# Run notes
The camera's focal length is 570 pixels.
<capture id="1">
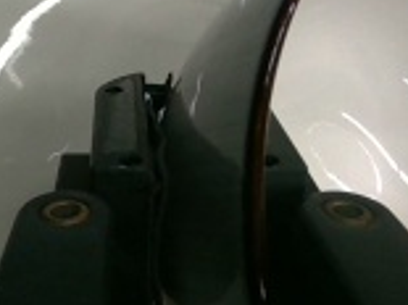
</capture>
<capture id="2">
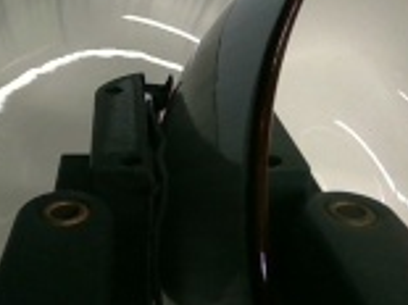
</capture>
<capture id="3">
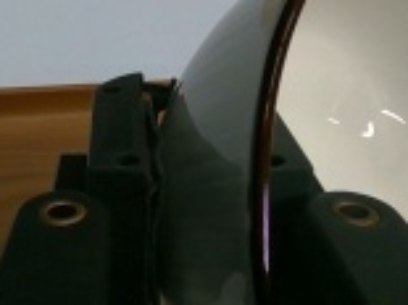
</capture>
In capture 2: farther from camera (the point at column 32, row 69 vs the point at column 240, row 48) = point at column 32, row 69
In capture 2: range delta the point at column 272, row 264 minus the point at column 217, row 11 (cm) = -12.0
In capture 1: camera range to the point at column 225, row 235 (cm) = 7.9
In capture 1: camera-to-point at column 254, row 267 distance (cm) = 7.5
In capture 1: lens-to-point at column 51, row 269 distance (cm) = 6.3
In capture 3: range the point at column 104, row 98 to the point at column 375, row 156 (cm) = 10.4
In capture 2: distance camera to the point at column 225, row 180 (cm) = 8.2
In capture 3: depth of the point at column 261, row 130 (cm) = 8.0
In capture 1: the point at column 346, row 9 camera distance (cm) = 15.8
